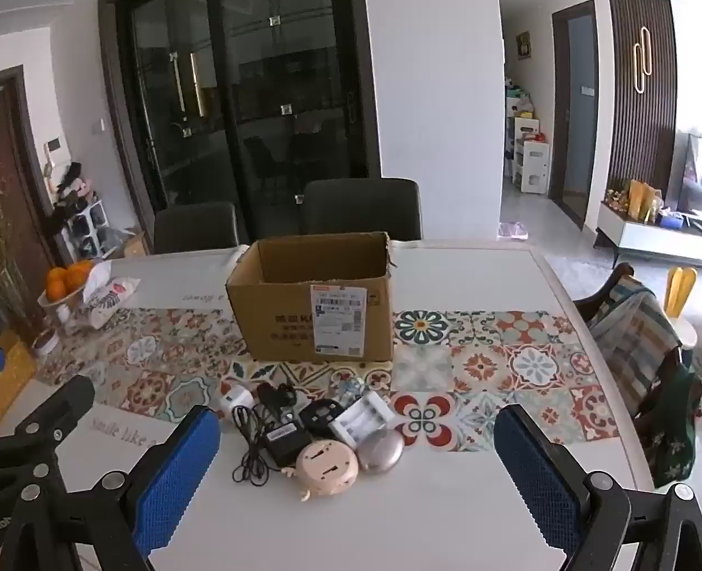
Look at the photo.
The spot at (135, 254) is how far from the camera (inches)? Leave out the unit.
77.4

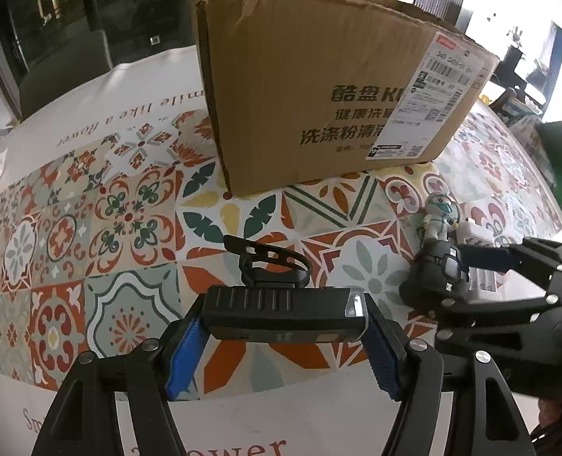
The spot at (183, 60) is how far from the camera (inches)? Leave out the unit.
13.8

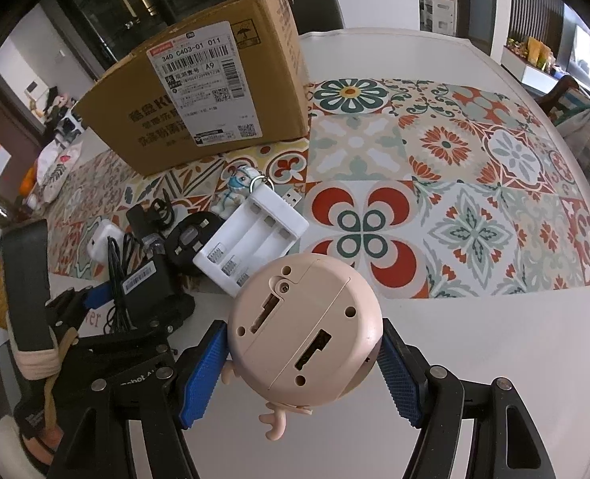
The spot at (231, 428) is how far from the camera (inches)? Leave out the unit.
5.3

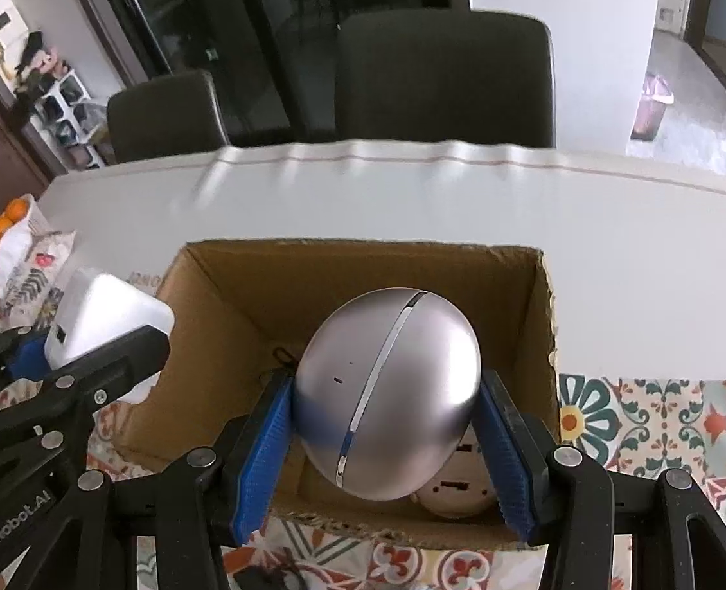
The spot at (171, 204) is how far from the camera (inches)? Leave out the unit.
21.8

